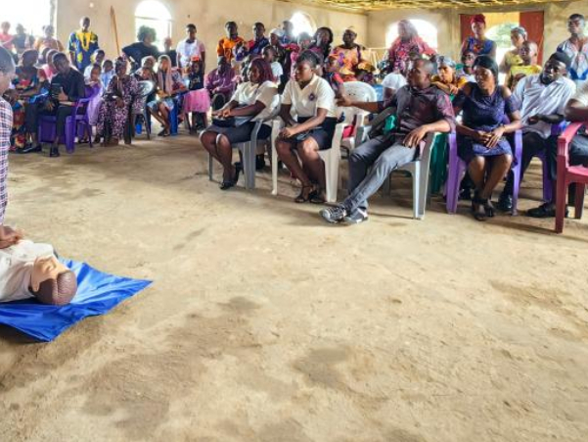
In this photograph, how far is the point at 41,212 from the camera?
3948mm

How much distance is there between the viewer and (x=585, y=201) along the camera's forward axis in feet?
16.3

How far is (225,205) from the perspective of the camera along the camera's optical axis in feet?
14.5

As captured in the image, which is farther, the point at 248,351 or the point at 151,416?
the point at 248,351

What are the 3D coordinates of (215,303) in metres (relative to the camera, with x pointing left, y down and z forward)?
(0.38, 0.39, 2.58)

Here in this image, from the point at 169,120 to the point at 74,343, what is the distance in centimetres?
714

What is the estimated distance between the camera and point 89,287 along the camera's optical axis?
258cm

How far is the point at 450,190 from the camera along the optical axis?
4.44m

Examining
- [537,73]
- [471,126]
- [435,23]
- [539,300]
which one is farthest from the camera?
[435,23]

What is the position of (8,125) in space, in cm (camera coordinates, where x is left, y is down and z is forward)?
(122, -40, 214)

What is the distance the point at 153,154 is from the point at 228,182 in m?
2.21

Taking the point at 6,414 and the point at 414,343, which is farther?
the point at 414,343

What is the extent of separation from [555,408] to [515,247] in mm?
1836

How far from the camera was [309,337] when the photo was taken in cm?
232

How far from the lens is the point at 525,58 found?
5.77m

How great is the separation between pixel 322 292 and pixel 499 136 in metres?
2.23

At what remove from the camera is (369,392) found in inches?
77.3

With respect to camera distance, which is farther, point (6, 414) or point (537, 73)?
point (537, 73)

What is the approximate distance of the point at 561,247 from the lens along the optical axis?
3699 millimetres

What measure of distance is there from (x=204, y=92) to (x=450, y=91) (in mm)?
5181

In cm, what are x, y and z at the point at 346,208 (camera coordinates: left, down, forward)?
(-36, -10, 405)

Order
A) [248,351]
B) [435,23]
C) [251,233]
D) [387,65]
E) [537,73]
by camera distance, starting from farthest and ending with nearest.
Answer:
[435,23], [387,65], [537,73], [251,233], [248,351]

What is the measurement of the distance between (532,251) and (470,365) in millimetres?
1652
